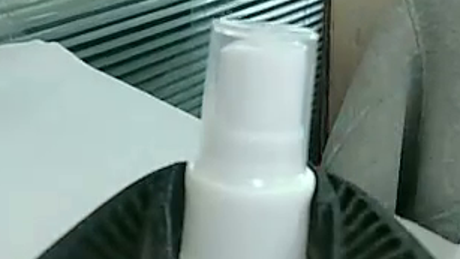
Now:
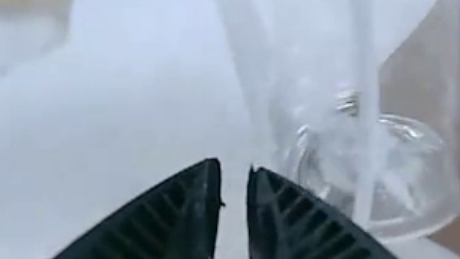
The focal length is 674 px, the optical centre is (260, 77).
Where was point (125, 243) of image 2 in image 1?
on the gripper
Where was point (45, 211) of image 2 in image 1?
out of view
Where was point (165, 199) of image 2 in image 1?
on the gripper
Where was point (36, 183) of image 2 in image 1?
out of view
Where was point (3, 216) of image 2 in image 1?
out of view
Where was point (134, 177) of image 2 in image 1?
out of view
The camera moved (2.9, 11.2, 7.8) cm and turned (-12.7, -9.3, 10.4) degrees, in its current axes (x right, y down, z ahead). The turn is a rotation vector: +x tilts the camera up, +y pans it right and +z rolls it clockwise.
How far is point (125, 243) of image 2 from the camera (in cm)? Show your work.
In image 1: it moves with the camera, so can't triangulate
Depth ~ 10.6 cm
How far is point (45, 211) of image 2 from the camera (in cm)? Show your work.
In image 1: out of view, so can't triangulate
Depth ~ 28.5 cm
